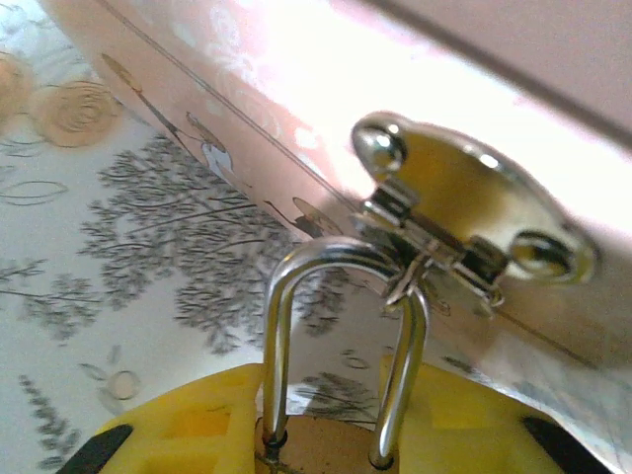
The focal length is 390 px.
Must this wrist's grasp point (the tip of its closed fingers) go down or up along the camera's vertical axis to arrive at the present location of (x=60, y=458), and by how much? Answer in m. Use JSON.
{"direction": "down", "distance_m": 0.022}

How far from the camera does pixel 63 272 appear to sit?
11.2 cm

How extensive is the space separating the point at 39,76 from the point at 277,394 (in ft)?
0.46

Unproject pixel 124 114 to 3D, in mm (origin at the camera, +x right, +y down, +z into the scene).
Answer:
(-65, -41, 128)

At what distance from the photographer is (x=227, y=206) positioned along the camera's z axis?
0.12 m

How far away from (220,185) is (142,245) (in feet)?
0.10

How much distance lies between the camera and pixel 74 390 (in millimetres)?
101

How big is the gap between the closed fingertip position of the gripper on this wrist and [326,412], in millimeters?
11

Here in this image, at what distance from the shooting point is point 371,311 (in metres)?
0.10

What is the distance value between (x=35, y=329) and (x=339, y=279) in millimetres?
86

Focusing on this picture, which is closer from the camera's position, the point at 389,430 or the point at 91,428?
the point at 389,430

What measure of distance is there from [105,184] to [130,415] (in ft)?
0.26

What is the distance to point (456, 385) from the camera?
2.93 inches

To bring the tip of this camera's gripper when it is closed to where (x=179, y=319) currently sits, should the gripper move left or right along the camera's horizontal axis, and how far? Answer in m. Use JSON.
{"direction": "left", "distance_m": 0.041}

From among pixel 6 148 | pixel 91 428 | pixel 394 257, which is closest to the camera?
pixel 394 257

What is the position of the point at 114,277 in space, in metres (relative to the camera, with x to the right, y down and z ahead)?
(-0.059, 0.012, 0.111)

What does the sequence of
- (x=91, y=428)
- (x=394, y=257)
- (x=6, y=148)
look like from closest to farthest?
(x=394, y=257)
(x=91, y=428)
(x=6, y=148)

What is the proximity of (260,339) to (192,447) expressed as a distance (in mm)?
45

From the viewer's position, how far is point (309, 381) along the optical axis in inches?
3.95

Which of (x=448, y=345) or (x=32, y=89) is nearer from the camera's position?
(x=448, y=345)

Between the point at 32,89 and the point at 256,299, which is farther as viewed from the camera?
the point at 32,89

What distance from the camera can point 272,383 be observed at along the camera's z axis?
0.246 ft

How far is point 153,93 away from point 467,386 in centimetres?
10.3

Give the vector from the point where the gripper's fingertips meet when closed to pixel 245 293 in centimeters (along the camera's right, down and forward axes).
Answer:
(-2.3, -1.9, 1.4)

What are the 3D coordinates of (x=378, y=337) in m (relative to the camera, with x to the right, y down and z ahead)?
(0.016, 0.027, 0.103)

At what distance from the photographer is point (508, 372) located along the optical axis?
0.09 m

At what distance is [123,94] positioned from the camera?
118mm
